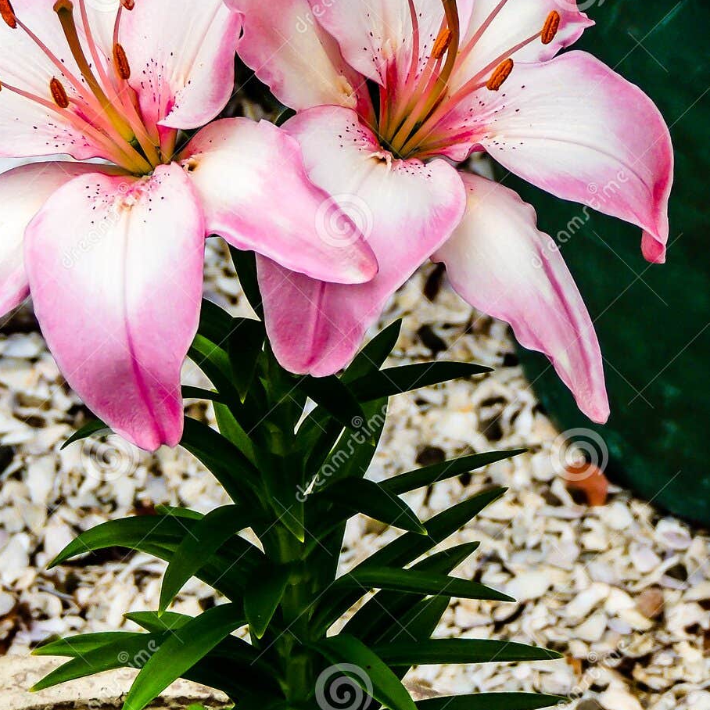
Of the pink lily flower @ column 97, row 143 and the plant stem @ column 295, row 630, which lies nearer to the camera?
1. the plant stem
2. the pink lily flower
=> 2
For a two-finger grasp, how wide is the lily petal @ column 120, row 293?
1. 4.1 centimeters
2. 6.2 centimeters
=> 1
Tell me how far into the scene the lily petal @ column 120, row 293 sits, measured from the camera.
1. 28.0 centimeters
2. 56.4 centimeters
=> 2
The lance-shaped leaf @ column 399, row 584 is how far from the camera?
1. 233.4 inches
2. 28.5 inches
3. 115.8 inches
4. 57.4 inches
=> 2
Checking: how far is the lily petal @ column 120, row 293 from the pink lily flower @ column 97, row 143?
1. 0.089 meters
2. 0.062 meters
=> 2
